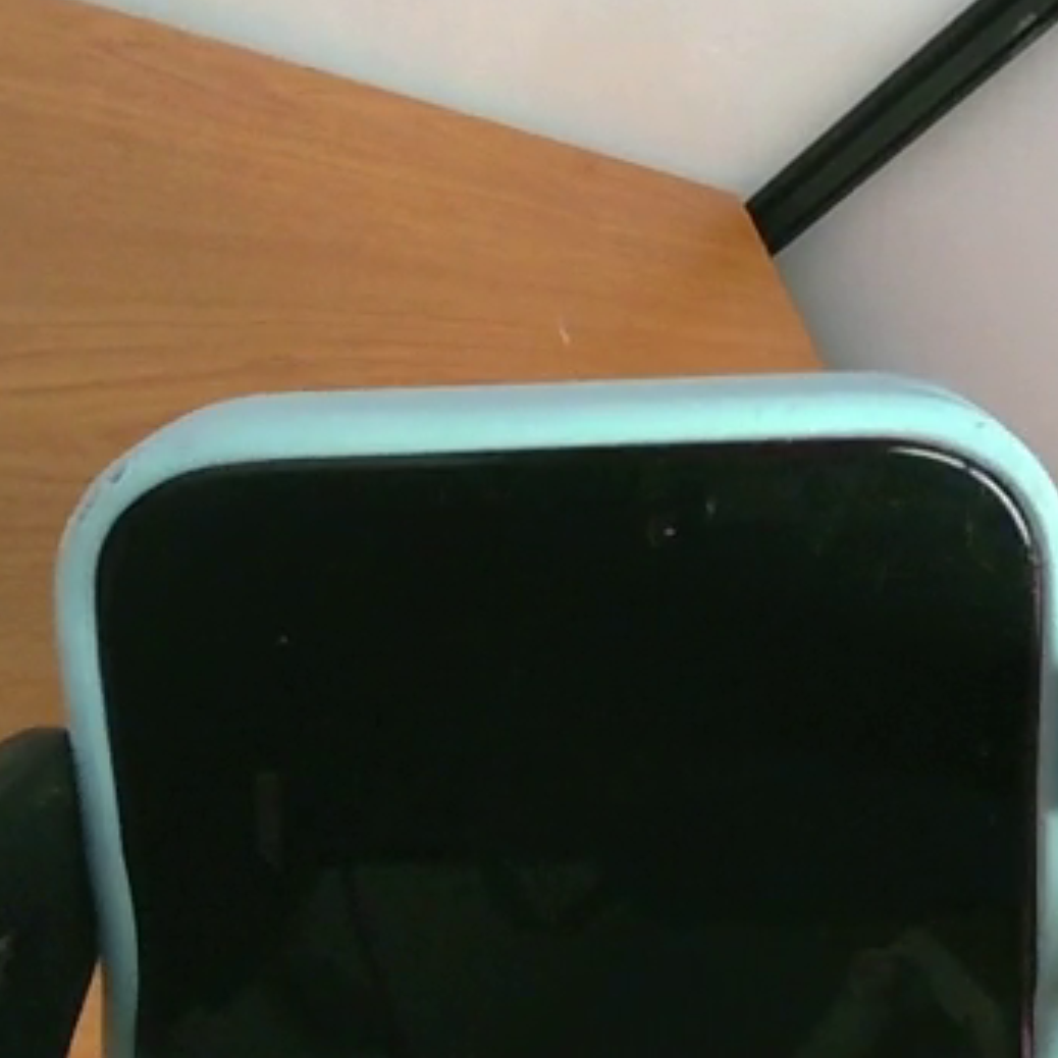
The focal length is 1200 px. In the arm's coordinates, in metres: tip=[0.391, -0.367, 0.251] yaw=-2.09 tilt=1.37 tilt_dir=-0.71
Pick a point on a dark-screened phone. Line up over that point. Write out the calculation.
Dark-screened phone: pixel (570, 762)
Spot straight below the gripper: (664, 802)
Gap right in the image ~ -0.011 m
Gap up in the image ~ -0.001 m
Image right, in the arm's axes = (cos(yaw), sin(yaw)) = (cos(-2.09), sin(-2.09)) = (-0.496, -0.868)
Image up, in the arm's axes = (-sin(yaw), cos(yaw)) = (0.868, -0.496)
Move = gap right * image right + gap up * image up = -0.011 * (-0.496, -0.868) + (-0.001) * (0.868, -0.496) = (0.005, 0.010) m
New position = tip + move = (0.391, -0.367) + (0.005, 0.010) = (0.396, -0.357) m
Length of the move = sqrt(0.005**2 + 0.010**2) = 0.011 m
Lined up to begin with (within 0.02 m)? 0.011 < 0.02, so yes
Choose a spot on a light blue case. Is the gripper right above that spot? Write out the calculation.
Light blue case: pixel (570, 417)
Spot straight below the gripper: (664, 802)
Gap right in the image ~ -0.024 m
Gap up in the image ~ 0.013 m
Image right, in the arm's axes = (cos(yaw), sin(yaw)) = (cos(-2.09), sin(-2.09)) = (-0.496, -0.868)
Image up, in the arm's axes = (-sin(yaw), cos(yaw)) = (0.868, -0.496)
Move = gap right * image right + gap up * image up = -0.024 * (-0.496, -0.868) + 0.013 * (0.868, -0.496) = (0.023, 0.014) m
New position = tip + move = (0.391, -0.367) + (0.023, 0.014) = (0.414, -0.353) m
Length of the move = sqrt(0.023**2 + 0.014**2) = 0.027 m
Lined up (within 0.02 m)? 0.027 >= 0.02, so no
